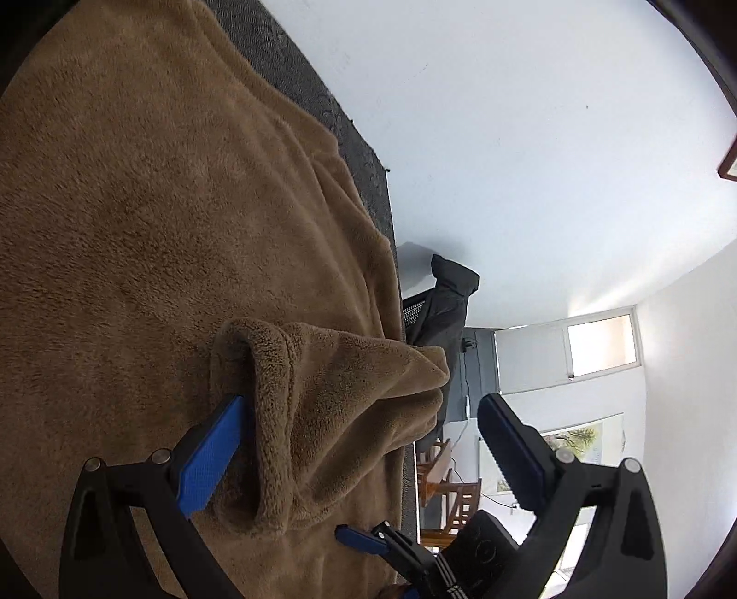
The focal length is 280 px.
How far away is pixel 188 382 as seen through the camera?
0.325 feet

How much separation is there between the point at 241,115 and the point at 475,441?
358.0 cm

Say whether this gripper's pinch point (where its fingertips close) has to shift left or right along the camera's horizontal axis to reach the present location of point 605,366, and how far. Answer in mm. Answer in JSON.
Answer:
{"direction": "right", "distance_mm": 2894}

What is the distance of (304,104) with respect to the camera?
23.9 centimetres

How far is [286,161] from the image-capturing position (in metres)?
0.168

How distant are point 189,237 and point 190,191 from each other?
0.022m

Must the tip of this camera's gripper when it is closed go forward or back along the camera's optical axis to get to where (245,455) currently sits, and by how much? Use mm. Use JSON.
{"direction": "back", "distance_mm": 33}

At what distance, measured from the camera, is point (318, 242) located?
19.3cm

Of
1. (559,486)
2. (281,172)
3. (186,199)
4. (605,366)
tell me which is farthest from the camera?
(605,366)

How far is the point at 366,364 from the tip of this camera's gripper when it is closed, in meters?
0.028

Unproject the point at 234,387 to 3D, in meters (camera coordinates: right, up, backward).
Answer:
(-0.056, -0.032, -0.107)

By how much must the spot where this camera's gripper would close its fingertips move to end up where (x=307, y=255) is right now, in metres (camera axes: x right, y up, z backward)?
(-0.040, 0.072, -0.054)

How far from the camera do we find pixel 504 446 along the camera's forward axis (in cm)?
7.8

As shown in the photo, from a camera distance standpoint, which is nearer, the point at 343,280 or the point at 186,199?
the point at 186,199

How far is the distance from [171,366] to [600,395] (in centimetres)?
385.8

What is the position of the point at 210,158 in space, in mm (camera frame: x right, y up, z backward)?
(-81, 78, -113)

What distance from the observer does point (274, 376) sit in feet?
0.334

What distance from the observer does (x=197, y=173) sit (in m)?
0.107

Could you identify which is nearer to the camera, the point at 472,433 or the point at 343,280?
the point at 343,280

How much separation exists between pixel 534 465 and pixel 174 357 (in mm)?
132

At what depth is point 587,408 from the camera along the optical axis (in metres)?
2.497

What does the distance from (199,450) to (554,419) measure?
3.710 metres

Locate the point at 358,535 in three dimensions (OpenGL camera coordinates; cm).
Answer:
(-0.8, -17.0, -16.5)

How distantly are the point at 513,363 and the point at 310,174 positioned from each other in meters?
3.488

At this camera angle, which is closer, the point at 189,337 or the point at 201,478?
the point at 201,478

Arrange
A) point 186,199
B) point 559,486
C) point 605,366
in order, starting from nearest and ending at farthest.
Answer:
1. point 559,486
2. point 186,199
3. point 605,366

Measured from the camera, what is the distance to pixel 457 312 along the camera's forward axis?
93.4 centimetres
